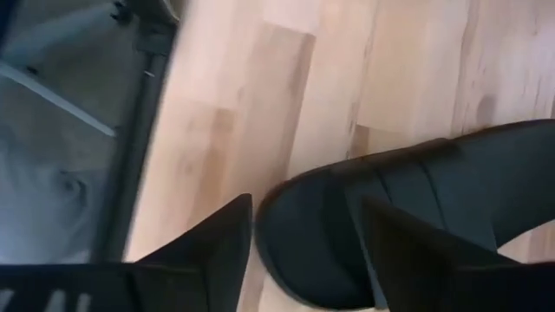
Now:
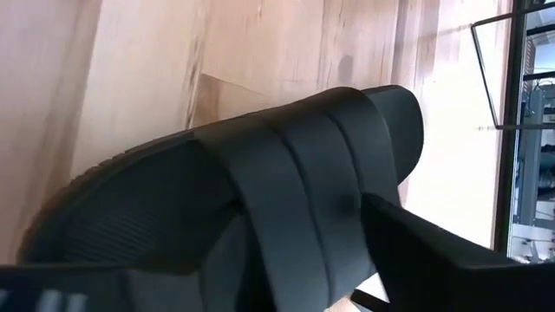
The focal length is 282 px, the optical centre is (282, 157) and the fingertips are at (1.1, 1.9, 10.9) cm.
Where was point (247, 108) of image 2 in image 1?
[388, 144]
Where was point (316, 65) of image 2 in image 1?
[452, 108]
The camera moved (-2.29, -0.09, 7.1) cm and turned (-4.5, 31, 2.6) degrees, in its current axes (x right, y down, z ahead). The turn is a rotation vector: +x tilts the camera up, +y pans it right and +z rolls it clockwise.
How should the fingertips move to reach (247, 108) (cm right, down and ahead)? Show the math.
Same point in image 1: (388, 144)
Lens distortion: small
Corrected for the turn = (388, 144) rotated by (4.5, -31, -2.6) degrees = (229, 121)
Disparity in x = 229 - 247 = -18 px
Pixels from centre = 229 - 282 = -53 px
Depth = (focal length · move right - pixels from centre · move ahead) / disparity = (282 · (-2.29) - (-53) · 7.1) / (-18) = (-645.78 - (-376.3)) / (-18) = -269.48 / (-18) = 15.0 cm
Right of the camera = (x - centre x) · depth / focal length = (247 - 282) · 15.0 / 282 = -1.9 cm
Down from the camera = (y - centre y) · depth / focal length = (108 - 157) · 15.0 / 282 = -2.6 cm
Offset = (right, down, depth) - fingertips = (-1.9, -2.6, 15.0) - (1.1, 1.9, 10.9) = (-3.0, -4.5, 4.1) cm
Between the fingers? no
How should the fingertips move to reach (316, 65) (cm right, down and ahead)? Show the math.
Same point in image 1: (452, 108)
Lens distortion: small
Corrected for the turn = (452, 108) rotated by (4.5, -31, -2.6) degrees = (281, 90)
Disparity in x = 281 - 316 = -35 px
Pixels from centre = 281 - 282 = -1 px
Depth = (focal length · move right - pixels from centre · move ahead) / disparity = (282 · (-2.29) - (-1) · 7.1) / (-35) = (-645.78 - (-7.1)) / (-35) = -638.68 / (-35) = 18.2 cm
Right of the camera = (x - centre x) · depth / focal length = (316 - 282) · 18.2 / 282 = 2.2 cm
Down from the camera = (y - centre y) · depth / focal length = (65 - 157) · 18.2 / 282 = -5.9 cm
Offset = (right, down, depth) - fingertips = (2.2, -5.9, 18.2) - (1.1, 1.9, 10.9) = (1.1, -7.8, 7.3) cm
Between the fingers? no
